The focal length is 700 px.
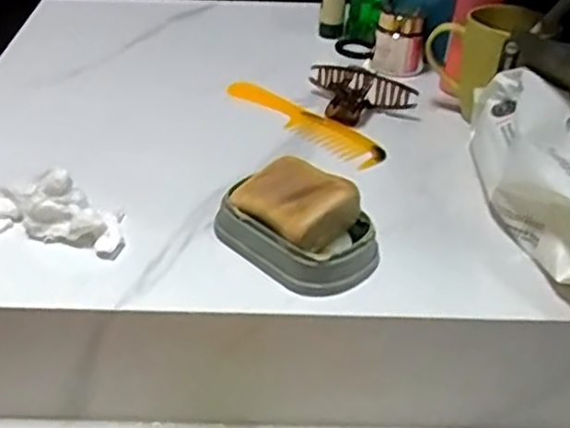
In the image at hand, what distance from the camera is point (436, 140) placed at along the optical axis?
720 millimetres

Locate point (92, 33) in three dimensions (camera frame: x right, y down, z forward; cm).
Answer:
(-28.0, -26.3, 98.7)

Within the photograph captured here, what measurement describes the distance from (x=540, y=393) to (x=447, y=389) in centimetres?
6.7

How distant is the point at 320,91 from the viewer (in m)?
0.765

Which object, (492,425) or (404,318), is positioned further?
(492,425)

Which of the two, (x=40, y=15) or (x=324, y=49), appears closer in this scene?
(x=324, y=49)

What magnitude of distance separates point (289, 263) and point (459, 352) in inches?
5.50

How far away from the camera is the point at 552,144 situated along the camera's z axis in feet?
1.882

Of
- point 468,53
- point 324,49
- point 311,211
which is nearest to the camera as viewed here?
point 311,211

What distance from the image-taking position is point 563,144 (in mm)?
575

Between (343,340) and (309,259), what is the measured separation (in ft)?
0.220

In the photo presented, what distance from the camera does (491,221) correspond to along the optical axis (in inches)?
23.35

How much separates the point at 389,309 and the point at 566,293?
135 millimetres

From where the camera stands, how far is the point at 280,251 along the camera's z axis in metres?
0.507

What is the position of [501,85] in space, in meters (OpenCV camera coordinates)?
(0.200, -0.120, 0.659)

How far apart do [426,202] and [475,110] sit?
139 millimetres

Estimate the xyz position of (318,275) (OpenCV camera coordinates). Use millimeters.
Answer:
(23, 43, 497)

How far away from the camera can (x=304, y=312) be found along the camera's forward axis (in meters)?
0.497

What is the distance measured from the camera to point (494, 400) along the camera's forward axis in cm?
55.1

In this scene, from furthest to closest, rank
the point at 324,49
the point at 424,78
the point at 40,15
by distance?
the point at 40,15 → the point at 324,49 → the point at 424,78

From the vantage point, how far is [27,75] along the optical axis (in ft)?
3.252

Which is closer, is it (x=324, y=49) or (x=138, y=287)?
(x=138, y=287)

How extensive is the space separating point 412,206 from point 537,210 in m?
0.110
